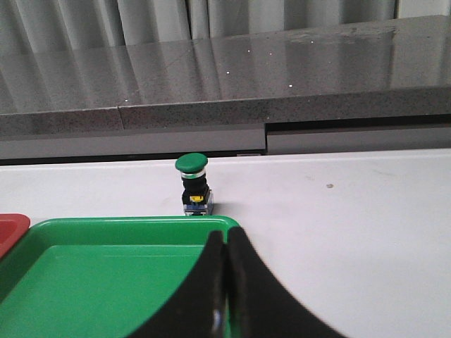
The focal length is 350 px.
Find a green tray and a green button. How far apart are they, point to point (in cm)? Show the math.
Green tray: pixel (80, 277), depth ≈ 36.2 cm
Green button: pixel (193, 162), depth ≈ 39.9 cm
Difference across the image ≈ 16.4 cm
Depth difference = 39.9 − 36.2 = 3.7 cm
Total distance = √(difference across the image² + depth difference²) = √(16.4² + 3.7²) = 16.8 cm
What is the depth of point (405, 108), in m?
0.480
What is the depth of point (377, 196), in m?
0.430
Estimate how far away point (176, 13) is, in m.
1.110
